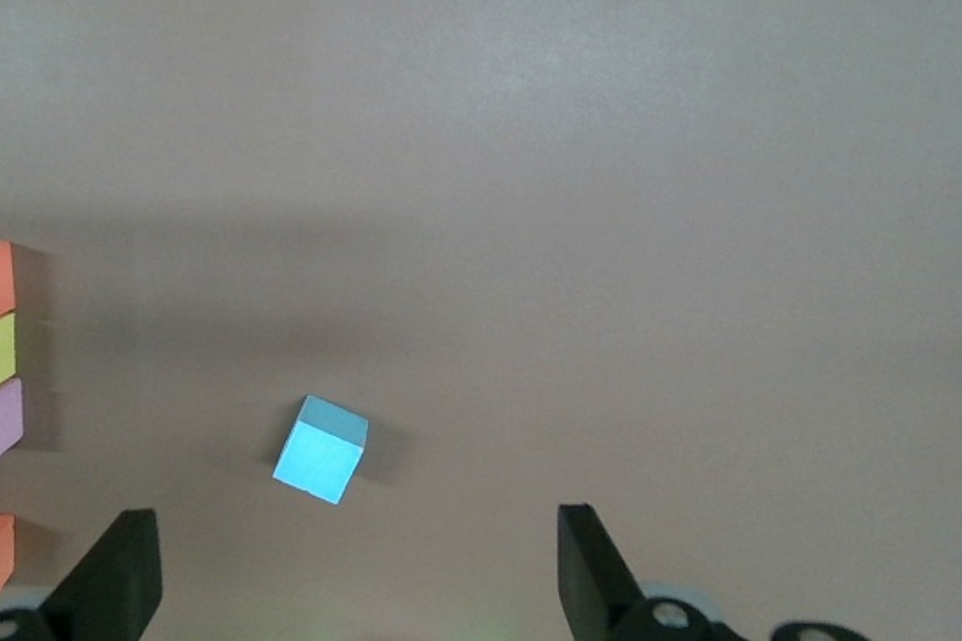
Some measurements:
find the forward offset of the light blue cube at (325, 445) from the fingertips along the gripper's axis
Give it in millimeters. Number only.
395
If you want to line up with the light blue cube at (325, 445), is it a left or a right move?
left
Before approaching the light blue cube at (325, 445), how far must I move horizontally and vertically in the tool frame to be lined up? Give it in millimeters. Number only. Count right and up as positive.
-53, -136
